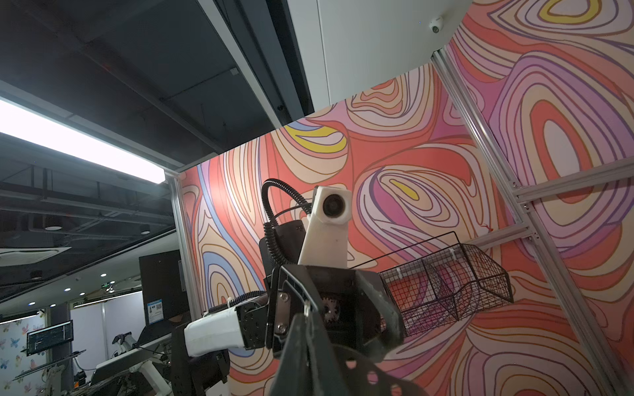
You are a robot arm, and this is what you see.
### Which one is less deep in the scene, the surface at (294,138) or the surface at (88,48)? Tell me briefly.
The surface at (294,138) is closer to the camera.

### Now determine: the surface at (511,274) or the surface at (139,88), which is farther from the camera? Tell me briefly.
My answer is the surface at (139,88).

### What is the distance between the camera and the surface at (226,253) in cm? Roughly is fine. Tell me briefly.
About 77 cm.

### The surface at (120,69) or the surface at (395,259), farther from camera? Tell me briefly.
I'd go with the surface at (120,69).

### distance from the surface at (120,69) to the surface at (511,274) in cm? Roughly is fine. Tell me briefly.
They're about 306 cm apart.

